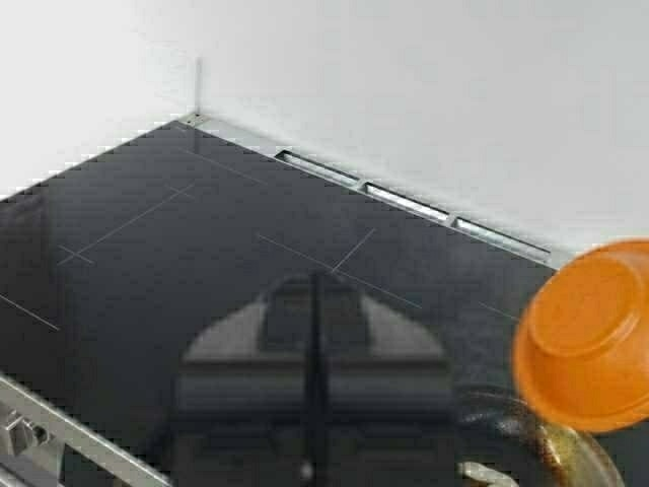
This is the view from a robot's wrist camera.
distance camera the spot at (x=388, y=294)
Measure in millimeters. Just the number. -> 785
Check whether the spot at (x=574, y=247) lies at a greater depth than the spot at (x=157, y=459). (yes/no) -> yes
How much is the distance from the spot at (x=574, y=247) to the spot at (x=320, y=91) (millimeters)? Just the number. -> 418
